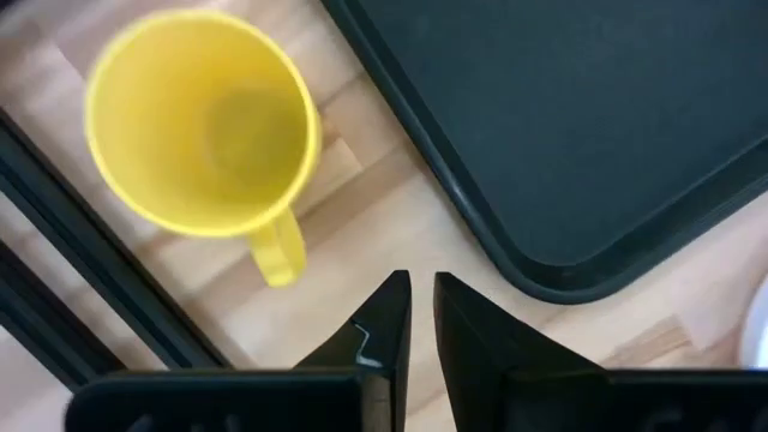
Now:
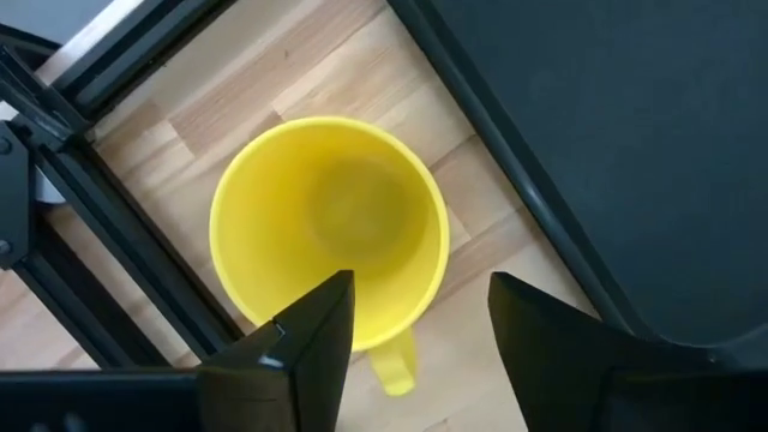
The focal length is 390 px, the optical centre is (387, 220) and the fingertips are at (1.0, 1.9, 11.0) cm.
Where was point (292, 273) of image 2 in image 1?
[196, 195]
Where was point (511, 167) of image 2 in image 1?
[393, 98]
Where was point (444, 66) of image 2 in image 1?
[333, 2]
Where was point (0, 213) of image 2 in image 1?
out of view
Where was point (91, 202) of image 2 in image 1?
out of view
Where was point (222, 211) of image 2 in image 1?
[98, 105]
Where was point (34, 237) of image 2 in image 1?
out of view
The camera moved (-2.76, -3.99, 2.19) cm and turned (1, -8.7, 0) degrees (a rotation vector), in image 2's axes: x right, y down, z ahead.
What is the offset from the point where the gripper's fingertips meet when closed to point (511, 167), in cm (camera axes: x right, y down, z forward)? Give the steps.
Same point in image 1: (393, 98)
Lens distortion: small
With the camera's turn undone = (393, 98) rotated by (-1, 8.7, 0) degrees = (453, 104)
Shift in y = 104 - 167 = -63 px
Pixels from centre = 104 - 220 = -116 px
Depth = (focal length * move down - pixels from centre * move ahead) / shift = (390 * (-3.99) - (-116) * 2.19) / (-63) = (-1556.1 - (-254.04)) / (-63) = -1302.06 / (-63) = 20.7 cm
Right of the camera = (x - centre x) * depth / focal length = (511 - 387) * 20.7 / 390 = 6.6 cm
Down from the camera = (y - centre y) * depth / focal length = (167 - 220) * 20.7 / 390 = -2.8 cm
From the fingertips = (right, down, depth) - fingertips = (6.6, -2.8, 20.7) - (1.0, 1.9, 11.0) = (5.6, -4.7, 9.7) cm
Would the fingertips close on that exact spot? no
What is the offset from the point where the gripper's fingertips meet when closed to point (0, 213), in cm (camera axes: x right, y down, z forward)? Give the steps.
Same point in image 1: out of view, so can't triangulate
Depth by eye ≈ 22.3 cm
Right of the camera ≈ -22.4 cm
Down from the camera ≈ -0.4 cm
From the fingertips = (right, down, depth) - fingertips = (-22.4, -0.4, 22.3) - (1.0, 1.9, 11.0) = (-23.4, -2.3, 11.3) cm
Would the fingertips close on that exact spot? no
